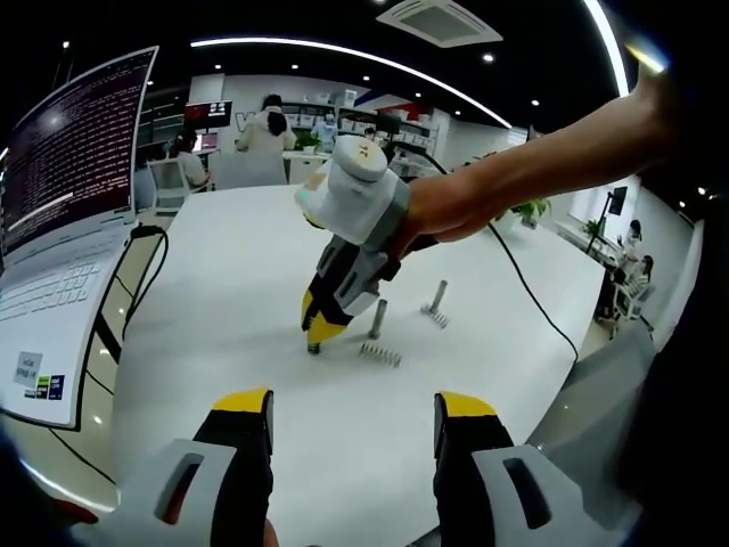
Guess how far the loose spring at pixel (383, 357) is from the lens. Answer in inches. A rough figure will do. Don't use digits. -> Eleven inches
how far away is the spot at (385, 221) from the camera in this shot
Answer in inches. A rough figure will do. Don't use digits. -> Seven inches
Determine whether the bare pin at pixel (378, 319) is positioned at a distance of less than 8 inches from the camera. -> No
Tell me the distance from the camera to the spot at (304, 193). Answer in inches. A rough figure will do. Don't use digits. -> Seven inches
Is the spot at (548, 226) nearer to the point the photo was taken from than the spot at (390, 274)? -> No
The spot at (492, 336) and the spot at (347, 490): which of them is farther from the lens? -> The spot at (492, 336)
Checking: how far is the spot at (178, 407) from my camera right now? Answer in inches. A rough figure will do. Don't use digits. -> Seven inches
